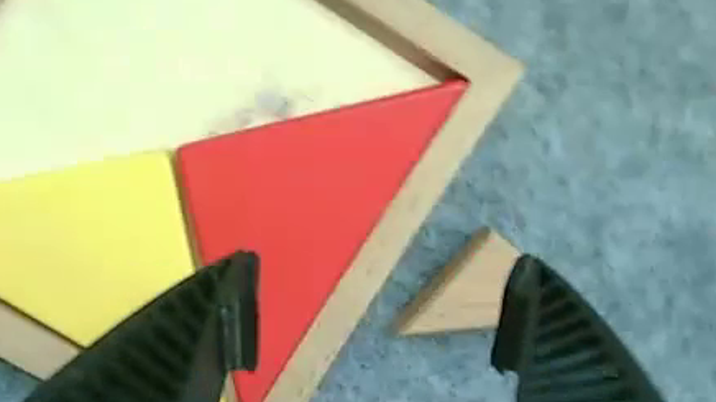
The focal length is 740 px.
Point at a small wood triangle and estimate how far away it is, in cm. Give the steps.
Location: (458, 291)
Opposite edges: (434, 334), (513, 248)
Apparent size = √((513 - 434)² + (334 - 248)²) = 117 px
True size ≈ 2.8 cm
Depth = focal length × true size / apparent size = 740 × 2.8 / 117 = 17.7 cm
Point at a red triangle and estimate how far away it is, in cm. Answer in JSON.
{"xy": [322, 174], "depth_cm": 17.0}
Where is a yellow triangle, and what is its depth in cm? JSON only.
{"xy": [41, 235], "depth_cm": 16.8}
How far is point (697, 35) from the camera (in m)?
0.182
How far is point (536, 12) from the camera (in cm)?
17.9
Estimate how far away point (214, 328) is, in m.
0.108
